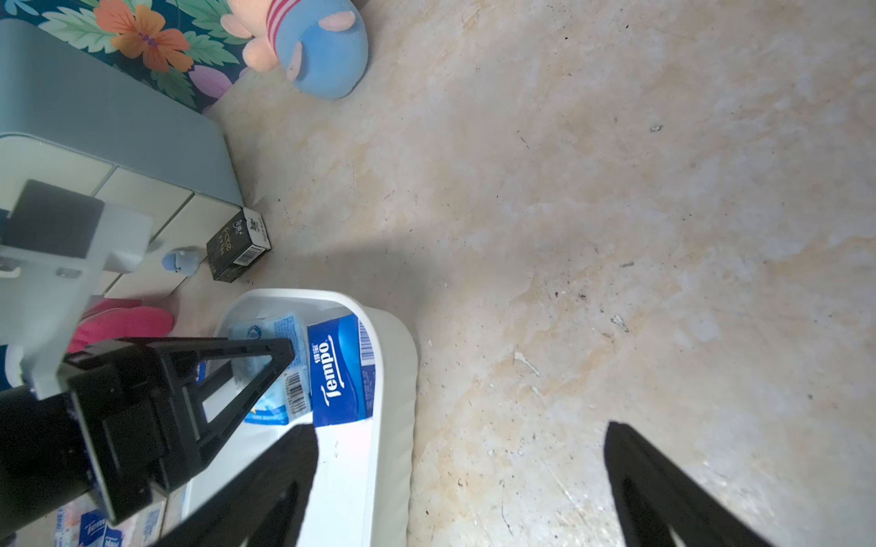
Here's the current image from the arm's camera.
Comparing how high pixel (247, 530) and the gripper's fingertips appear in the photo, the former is lower.
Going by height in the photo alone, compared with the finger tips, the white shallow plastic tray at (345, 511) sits lower.
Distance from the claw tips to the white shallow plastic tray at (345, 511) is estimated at 21.7 cm.
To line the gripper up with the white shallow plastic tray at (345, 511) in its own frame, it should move 8.4 cm left and 18.5 cm down.
